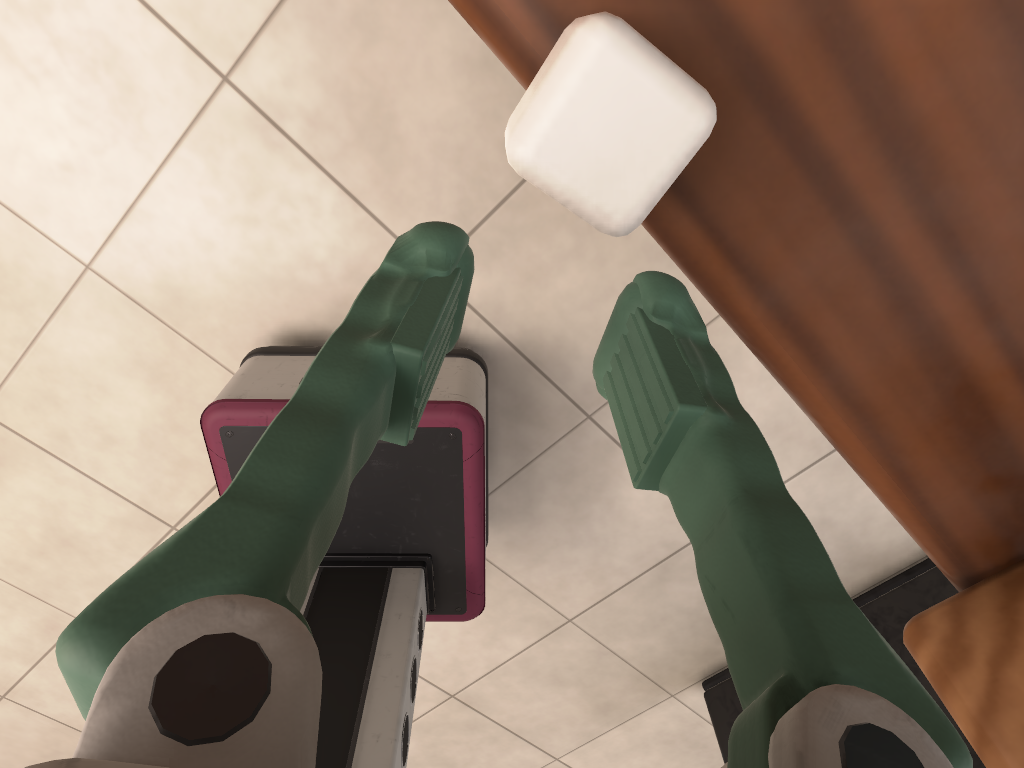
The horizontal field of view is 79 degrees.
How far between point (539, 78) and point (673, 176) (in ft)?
0.109

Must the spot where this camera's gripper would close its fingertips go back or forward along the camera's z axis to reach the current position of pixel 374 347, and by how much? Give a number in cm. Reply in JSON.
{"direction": "back", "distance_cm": 3.9}

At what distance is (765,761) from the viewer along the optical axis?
6.6 centimetres

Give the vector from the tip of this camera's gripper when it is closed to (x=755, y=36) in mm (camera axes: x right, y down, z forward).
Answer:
(49, -61, 3)

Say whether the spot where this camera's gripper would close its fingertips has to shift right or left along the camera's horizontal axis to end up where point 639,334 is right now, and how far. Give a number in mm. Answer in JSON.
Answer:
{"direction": "right", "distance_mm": 19}

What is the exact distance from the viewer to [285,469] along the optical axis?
75 mm

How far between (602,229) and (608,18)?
3.8 centimetres

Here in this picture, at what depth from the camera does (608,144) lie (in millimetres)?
117

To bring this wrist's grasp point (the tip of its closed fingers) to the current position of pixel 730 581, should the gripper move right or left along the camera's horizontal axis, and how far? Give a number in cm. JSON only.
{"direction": "right", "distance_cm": 2.6}

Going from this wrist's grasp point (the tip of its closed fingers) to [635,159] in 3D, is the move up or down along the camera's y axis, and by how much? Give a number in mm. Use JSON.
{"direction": "up", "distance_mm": 27}

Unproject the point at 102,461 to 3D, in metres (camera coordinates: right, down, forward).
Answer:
(-0.759, 0.144, 1.143)

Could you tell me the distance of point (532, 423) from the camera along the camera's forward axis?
1.115 meters

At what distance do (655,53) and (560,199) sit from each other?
0.031m

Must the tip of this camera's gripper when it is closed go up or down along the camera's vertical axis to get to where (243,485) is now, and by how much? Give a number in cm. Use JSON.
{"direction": "down", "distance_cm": 2.8}

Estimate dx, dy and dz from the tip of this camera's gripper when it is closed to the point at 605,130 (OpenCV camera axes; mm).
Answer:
(12, -31, -19)

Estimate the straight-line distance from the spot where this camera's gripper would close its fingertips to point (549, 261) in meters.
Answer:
0.853

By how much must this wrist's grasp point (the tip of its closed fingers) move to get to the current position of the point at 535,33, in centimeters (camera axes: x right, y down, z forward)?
(0.0, -6.2, 0.3)

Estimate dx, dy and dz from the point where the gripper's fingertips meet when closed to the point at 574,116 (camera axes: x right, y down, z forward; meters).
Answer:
(0.006, -0.033, -0.020)

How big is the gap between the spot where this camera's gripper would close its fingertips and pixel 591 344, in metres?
0.915

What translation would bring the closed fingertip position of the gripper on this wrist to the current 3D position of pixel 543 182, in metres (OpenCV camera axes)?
(0.001, -0.024, -0.013)
